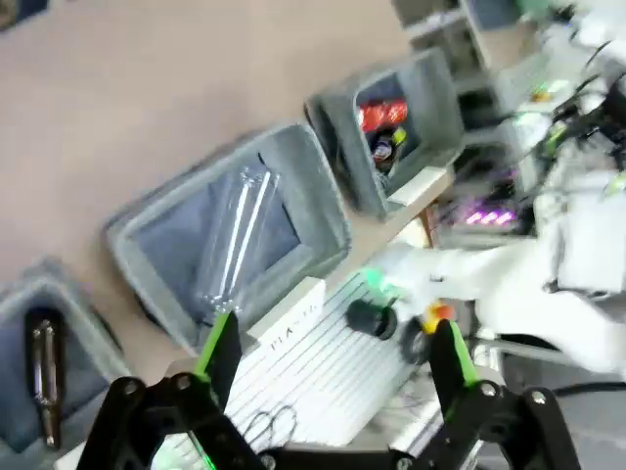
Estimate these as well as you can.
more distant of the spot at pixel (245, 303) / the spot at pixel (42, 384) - The spot at pixel (245, 303).
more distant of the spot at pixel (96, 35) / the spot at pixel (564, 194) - The spot at pixel (564, 194).
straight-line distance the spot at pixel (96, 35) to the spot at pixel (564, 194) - 1867 mm.
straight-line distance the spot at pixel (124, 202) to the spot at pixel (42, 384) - 257 mm.
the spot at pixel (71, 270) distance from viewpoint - 374 mm.
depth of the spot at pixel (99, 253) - 395 mm.
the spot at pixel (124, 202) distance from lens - 411 mm.
